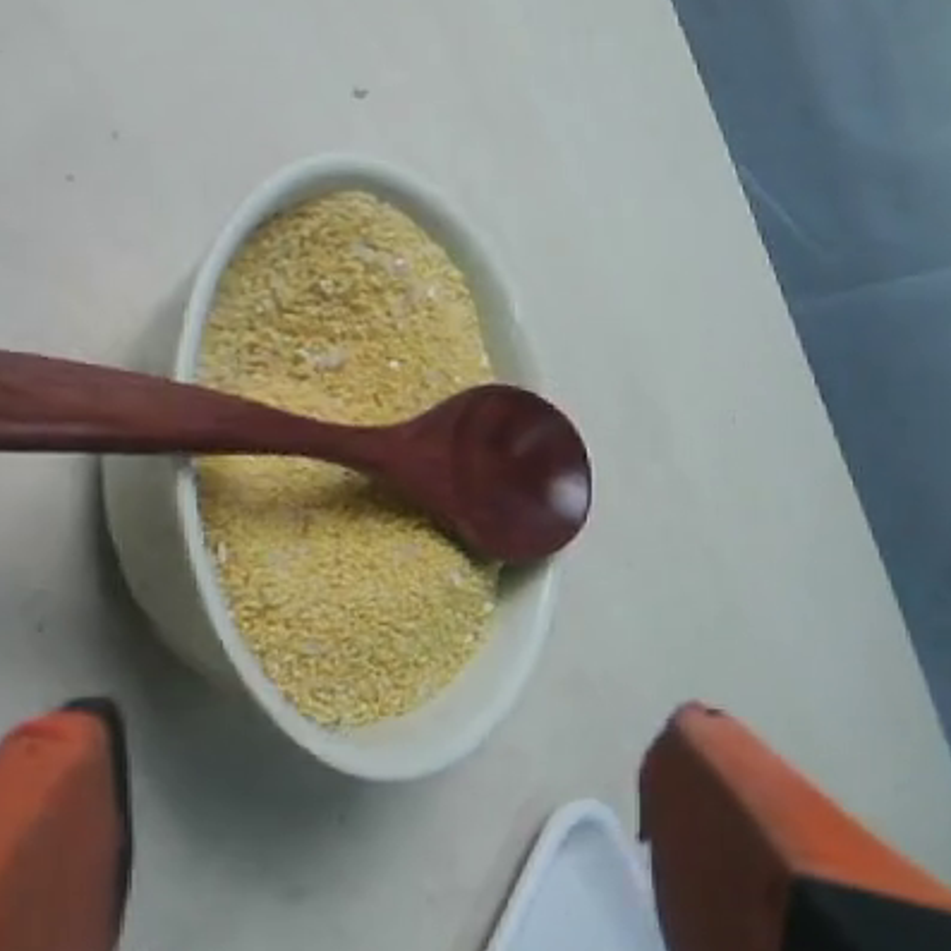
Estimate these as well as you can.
Is the Euclidean distance from the gripper fingertips to the bowl at column 149, row 489 at most 1.8 inches?
no
gripper right or left of the spoon at column 492, row 458?
left
Would the fingertips go beyond being level with the spoon at column 492, row 458 if the gripper moved 10 inches the way it points?
yes
